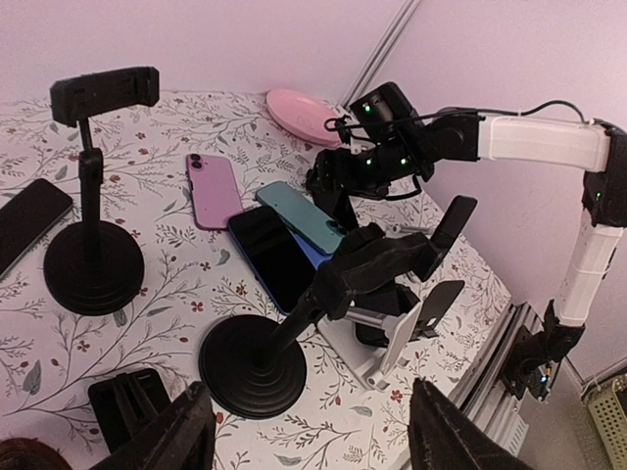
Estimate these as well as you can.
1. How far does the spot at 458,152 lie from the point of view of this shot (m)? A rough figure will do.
The camera is 0.37 metres from the spot at 458,152.
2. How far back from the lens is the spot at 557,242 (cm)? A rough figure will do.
Looks like 62 centimetres.
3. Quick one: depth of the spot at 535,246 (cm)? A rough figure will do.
Roughly 66 centimetres from the viewpoint.
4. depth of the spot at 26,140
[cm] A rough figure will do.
34 centimetres.
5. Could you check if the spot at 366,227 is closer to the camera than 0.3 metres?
Yep.
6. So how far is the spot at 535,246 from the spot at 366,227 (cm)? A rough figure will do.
I'd say 68 centimetres.
